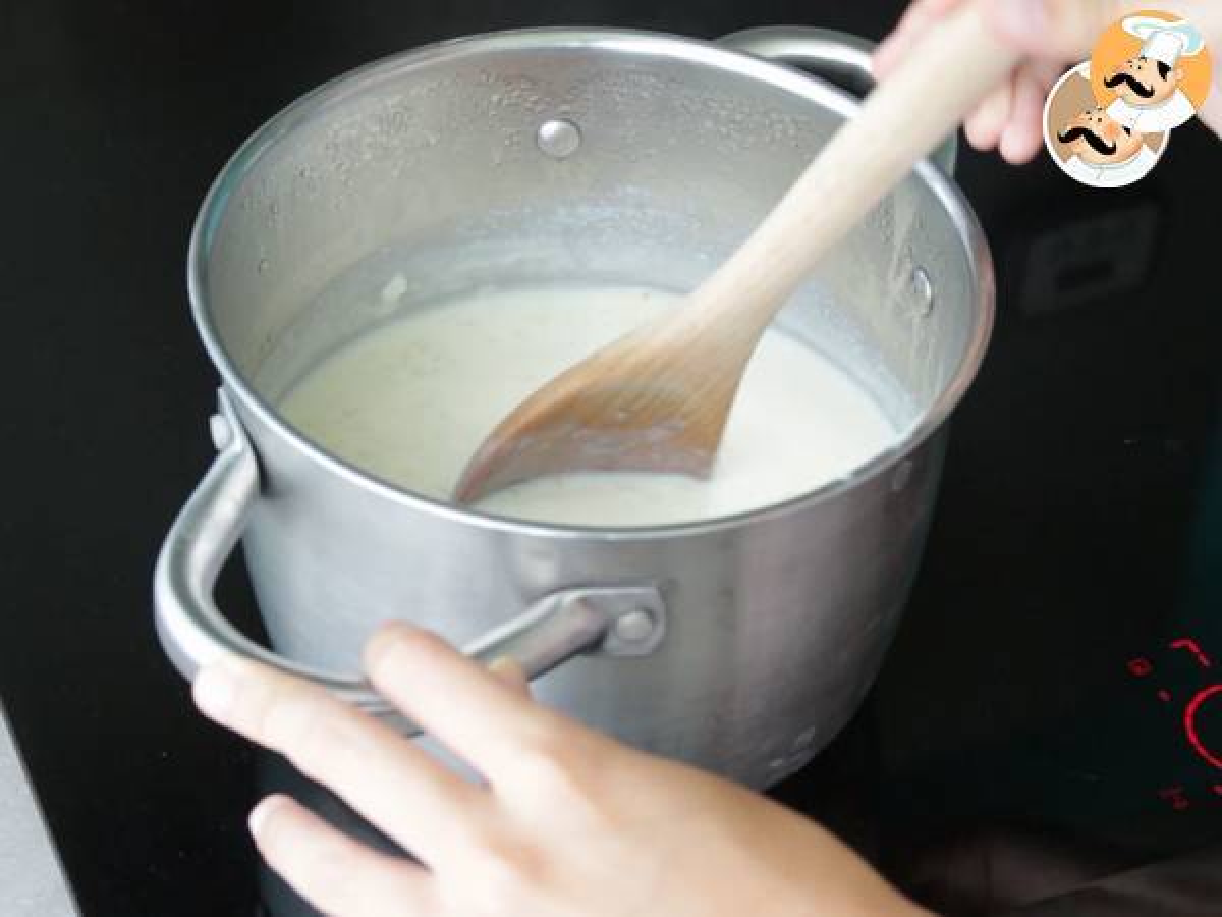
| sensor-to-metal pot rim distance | 76.7 cm |
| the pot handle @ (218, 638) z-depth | 61.0 cm |
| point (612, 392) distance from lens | 73.9 cm |
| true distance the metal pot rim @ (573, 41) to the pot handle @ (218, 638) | 22.9 cm |
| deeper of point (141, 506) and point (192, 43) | point (192, 43) |
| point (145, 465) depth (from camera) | 79.5 cm |
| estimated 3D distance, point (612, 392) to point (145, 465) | 14.2 cm |
